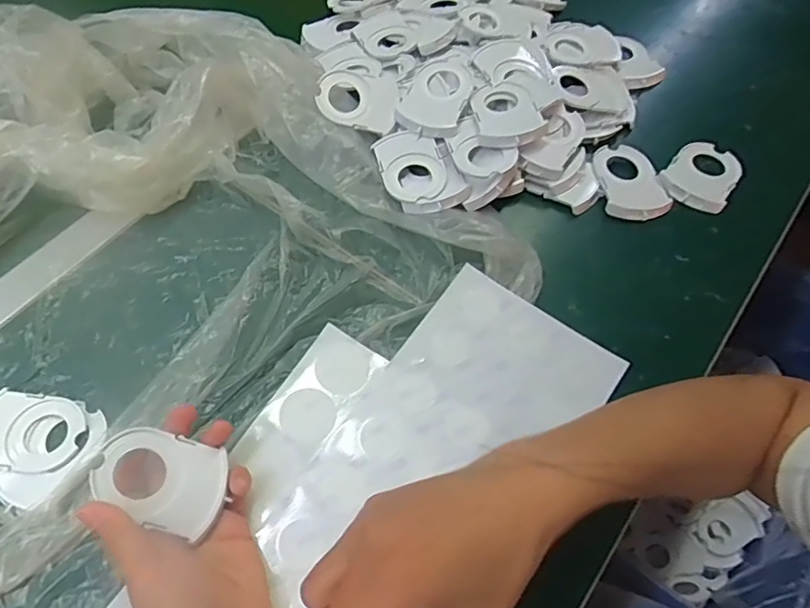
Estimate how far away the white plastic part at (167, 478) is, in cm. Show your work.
Endpoints: (96, 457), (226, 502)
Real span ≈ 8.3 cm
Span in the image = √((226 − 96)² + (502 − 457)²) = 138 px
Focal length ≈ 560 px
Depth = focal length × real span / span in the image = 560 × 8.3 / 138 = 33.7 cm
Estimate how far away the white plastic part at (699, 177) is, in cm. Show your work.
Endpoints: (660, 170), (726, 205)
Real span ≈ 6.7 cm
Span in the image = √((726 − 660)² + (205 − 170)²) = 75 px
Depth = focal length × real span / span in the image = 560 × 6.7 / 75 = 50.0 cm
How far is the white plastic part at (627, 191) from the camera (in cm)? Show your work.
Endpoints: (594, 152), (671, 208)
Real span ≈ 8.4 cm
Span in the image = √((671 − 594)² + (208 − 152)²) = 95 px
Depth = focal length × real span / span in the image = 560 × 8.4 / 95 = 49.5 cm
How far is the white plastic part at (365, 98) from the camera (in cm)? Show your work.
Endpoints: (315, 97), (394, 109)
Real span ≈ 7.3 cm
Span in the image = √((394 − 315)² + (109 − 97)²) = 80 px
Depth = focal length × real span / span in the image = 560 × 7.3 / 80 = 51.1 cm
